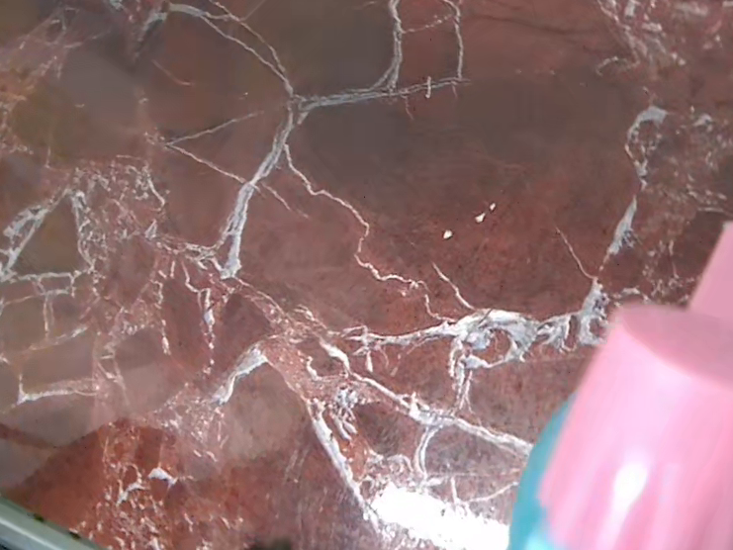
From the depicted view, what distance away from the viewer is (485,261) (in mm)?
265

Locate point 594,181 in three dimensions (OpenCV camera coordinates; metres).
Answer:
(0.088, -0.034, 0.244)

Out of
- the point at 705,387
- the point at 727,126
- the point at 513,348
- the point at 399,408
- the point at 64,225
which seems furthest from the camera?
the point at 64,225

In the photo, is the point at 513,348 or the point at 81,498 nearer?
the point at 513,348

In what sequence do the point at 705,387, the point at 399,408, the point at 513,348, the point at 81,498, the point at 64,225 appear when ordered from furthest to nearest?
the point at 64,225 > the point at 81,498 > the point at 399,408 > the point at 513,348 > the point at 705,387

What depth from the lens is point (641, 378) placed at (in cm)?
4.2

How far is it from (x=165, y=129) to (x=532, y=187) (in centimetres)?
19.4

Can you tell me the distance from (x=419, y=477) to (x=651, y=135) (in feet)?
0.504

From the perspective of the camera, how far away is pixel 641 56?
0.778 ft

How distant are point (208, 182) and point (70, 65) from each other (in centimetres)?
11.9

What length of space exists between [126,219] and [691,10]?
0.282 metres

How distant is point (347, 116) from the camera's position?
305 millimetres

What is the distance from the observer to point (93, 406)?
364 millimetres

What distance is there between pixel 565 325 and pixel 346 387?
0.097 m

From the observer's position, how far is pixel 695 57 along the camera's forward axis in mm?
226

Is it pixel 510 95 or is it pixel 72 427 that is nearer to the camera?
pixel 510 95

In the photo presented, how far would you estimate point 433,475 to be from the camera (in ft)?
0.887

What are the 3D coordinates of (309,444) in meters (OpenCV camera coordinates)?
(-0.020, 0.064, 0.301)

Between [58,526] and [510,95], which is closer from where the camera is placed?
[510,95]

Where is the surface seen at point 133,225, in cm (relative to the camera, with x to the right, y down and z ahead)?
(-10.8, -2.5, 36.3)

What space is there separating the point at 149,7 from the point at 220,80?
6.6 cm

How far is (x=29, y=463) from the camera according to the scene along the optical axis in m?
0.381

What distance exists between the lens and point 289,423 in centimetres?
30.7
